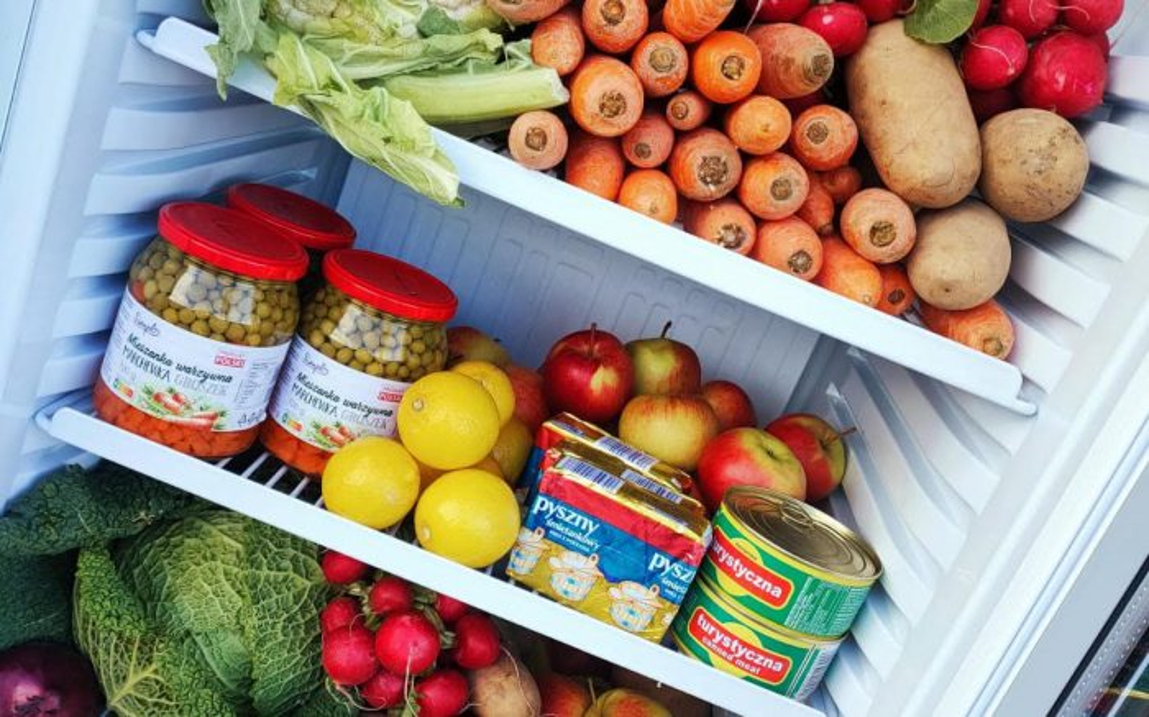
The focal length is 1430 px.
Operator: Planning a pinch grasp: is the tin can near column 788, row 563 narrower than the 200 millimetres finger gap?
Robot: Yep.
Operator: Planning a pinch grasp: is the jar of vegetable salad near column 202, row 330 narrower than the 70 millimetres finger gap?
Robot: Nope.
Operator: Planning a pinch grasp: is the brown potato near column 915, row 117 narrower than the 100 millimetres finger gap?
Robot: Yep.
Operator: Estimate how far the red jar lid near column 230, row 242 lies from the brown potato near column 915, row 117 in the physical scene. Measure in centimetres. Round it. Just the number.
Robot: 37
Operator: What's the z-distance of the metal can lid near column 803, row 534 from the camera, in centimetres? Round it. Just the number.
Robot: 82
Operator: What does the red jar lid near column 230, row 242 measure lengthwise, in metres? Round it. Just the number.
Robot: 0.09
